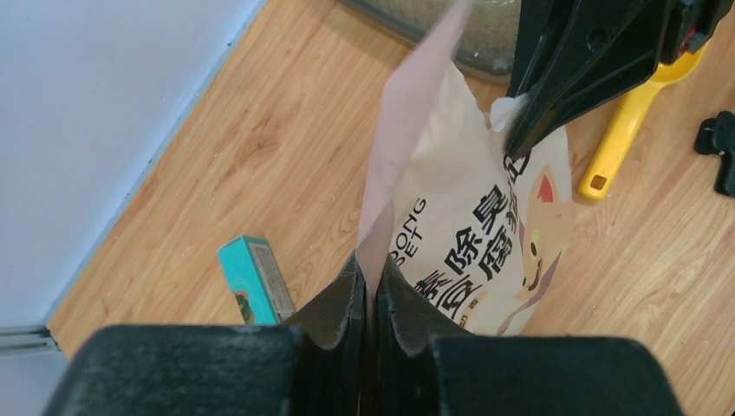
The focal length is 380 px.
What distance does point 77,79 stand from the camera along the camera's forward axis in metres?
0.472

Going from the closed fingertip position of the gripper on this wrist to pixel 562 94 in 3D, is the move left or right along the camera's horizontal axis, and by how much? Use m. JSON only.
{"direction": "right", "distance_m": 0.090}

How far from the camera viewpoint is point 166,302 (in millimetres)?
510

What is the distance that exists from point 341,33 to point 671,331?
0.496 meters

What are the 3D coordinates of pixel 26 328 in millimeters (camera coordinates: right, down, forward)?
(-553, 185, 590)

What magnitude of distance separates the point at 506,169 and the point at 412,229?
0.290 feet

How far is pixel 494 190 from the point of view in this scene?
0.613ft

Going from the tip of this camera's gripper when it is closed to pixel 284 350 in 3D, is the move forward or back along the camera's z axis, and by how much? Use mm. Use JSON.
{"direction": "back", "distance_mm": 116}

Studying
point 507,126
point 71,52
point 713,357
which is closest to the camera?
point 507,126

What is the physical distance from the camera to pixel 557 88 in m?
0.172

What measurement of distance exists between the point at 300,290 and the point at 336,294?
0.366 m

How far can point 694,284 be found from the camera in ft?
1.045

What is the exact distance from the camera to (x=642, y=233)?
0.340 m

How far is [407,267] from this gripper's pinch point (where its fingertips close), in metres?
0.017

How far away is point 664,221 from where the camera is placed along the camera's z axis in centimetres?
33.6

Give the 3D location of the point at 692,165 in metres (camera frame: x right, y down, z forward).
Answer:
(0.291, -0.042, 0.338)

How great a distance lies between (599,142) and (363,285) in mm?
359

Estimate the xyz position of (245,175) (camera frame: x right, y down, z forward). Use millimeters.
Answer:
(-176, -49, 511)

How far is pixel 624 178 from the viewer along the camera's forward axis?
0.355 m

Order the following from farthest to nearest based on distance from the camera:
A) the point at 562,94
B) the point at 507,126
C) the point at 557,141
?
the point at 557,141 → the point at 507,126 → the point at 562,94

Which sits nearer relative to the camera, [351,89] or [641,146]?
[641,146]

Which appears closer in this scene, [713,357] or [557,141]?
[557,141]

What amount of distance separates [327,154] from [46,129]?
0.364 meters

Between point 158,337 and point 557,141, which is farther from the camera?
point 557,141

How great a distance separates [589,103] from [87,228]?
69.1 centimetres

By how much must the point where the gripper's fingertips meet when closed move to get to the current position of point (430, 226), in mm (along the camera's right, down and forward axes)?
(25, -11, 11)

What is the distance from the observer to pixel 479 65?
14.02 inches
